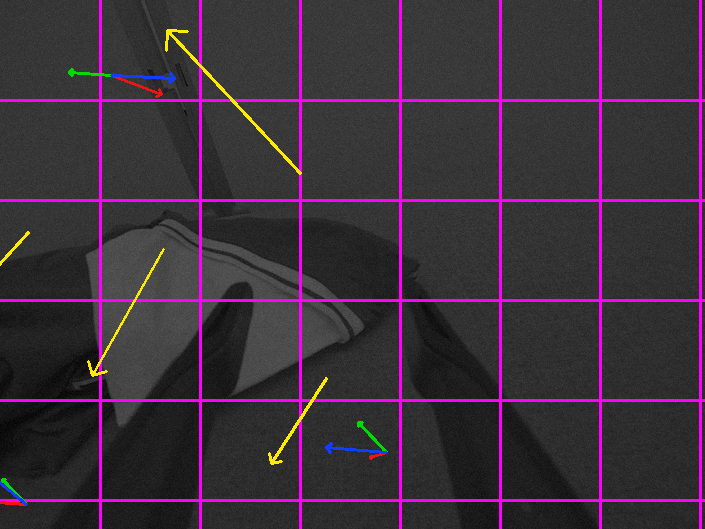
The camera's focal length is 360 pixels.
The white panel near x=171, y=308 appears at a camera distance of 199 mm.
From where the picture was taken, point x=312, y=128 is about 627 mm away.
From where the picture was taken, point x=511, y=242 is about 286 mm away.
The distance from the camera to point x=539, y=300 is 235 mm.
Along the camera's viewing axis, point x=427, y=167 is 676 mm out.
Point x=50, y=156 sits 623 mm from the camera.
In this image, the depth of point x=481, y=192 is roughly 366 mm.
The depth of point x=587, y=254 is 266 mm.
